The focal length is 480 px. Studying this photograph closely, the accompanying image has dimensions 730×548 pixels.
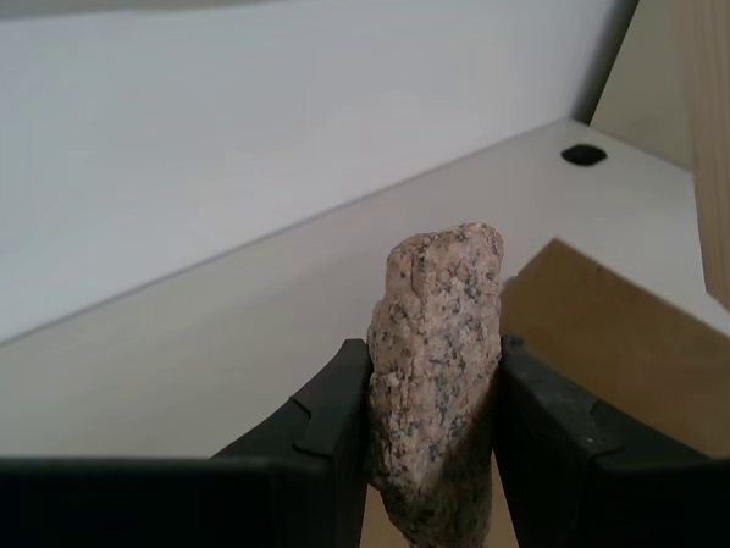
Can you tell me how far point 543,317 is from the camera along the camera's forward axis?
1.036ft

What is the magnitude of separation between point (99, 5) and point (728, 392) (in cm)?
46.1

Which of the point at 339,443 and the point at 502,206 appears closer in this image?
the point at 339,443

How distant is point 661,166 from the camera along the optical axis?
82.9 cm

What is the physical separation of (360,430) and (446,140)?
2.272 ft

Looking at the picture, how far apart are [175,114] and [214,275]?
0.577 ft

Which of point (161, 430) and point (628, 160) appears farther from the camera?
point (628, 160)

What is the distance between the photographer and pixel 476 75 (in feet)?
2.237

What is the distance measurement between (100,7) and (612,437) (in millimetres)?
410

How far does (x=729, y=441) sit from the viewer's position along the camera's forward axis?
25.1 centimetres

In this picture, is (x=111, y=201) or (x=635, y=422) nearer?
(x=635, y=422)

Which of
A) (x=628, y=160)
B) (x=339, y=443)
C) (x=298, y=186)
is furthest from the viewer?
(x=628, y=160)

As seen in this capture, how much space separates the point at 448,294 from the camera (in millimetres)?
83

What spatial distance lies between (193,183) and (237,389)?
202 millimetres

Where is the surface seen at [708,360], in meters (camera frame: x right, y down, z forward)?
(0.184, 0.046, 0.252)

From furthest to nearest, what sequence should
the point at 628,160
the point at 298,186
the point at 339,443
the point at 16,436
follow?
the point at 628,160
the point at 298,186
the point at 16,436
the point at 339,443

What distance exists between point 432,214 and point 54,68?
443 mm

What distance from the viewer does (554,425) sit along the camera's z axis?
0.067m

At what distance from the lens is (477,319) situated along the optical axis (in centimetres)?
8.5

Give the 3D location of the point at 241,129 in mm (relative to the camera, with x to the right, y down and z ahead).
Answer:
(-120, -140, 473)

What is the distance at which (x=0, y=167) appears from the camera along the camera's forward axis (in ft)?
1.168

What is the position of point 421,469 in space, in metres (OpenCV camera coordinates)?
(0.010, 0.033, 0.081)

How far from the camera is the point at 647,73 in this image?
34.63 inches
